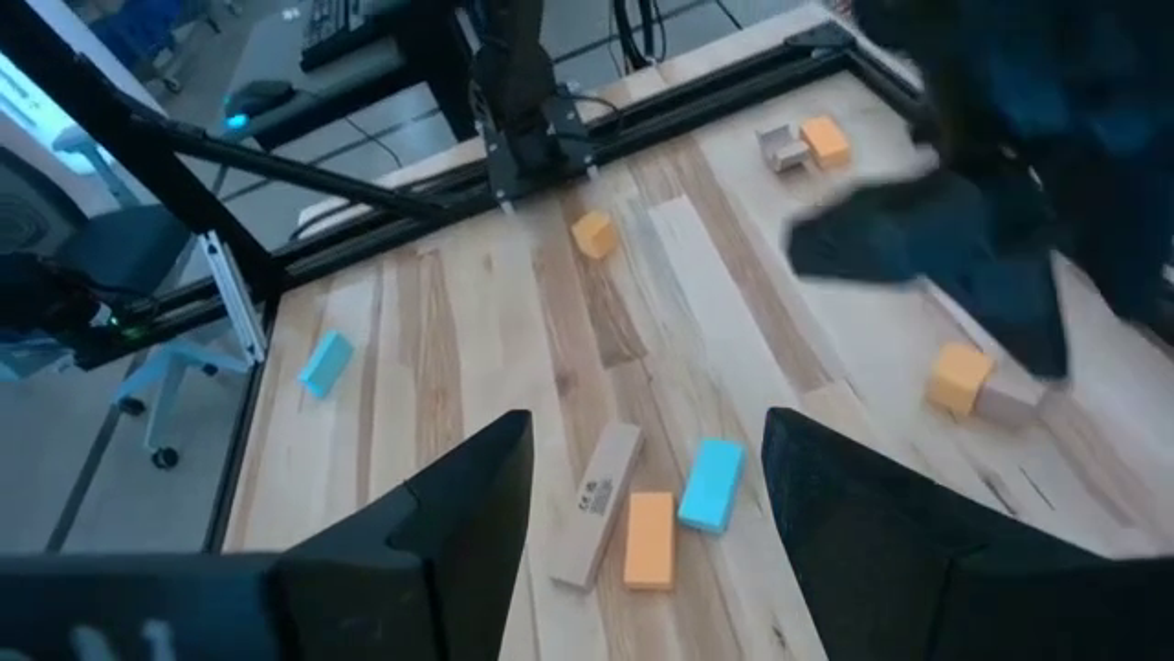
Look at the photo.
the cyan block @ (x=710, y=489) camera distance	40 cm
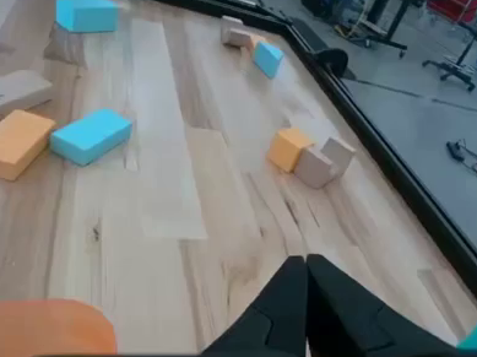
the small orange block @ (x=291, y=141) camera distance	37 cm
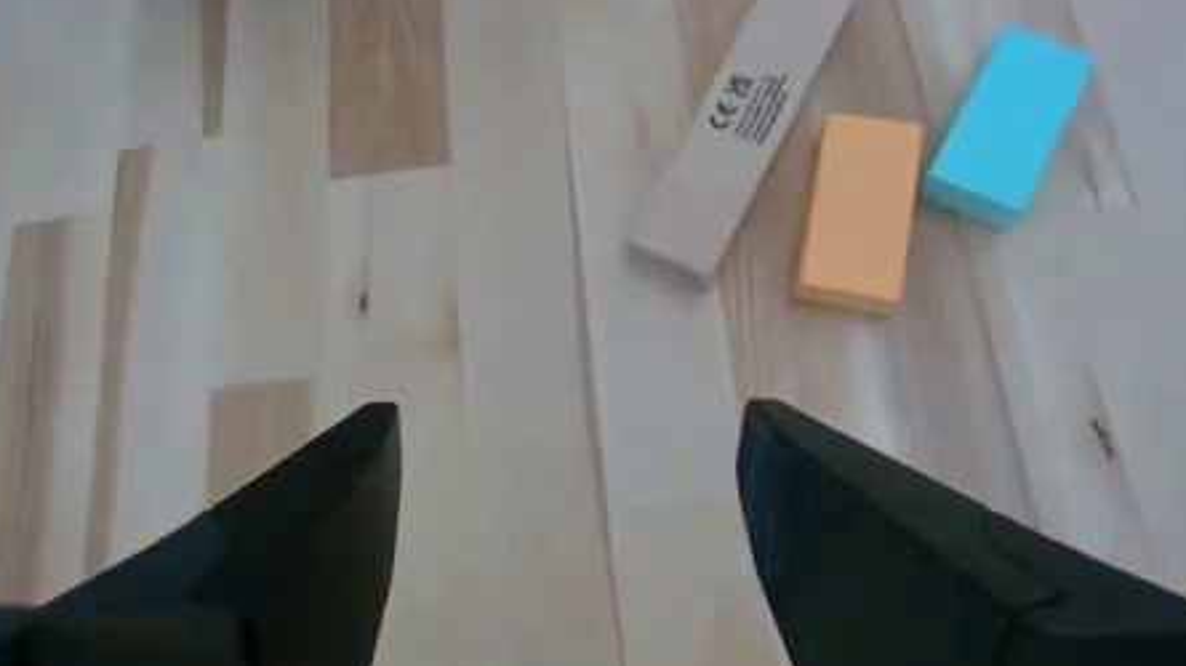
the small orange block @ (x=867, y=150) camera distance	28 cm
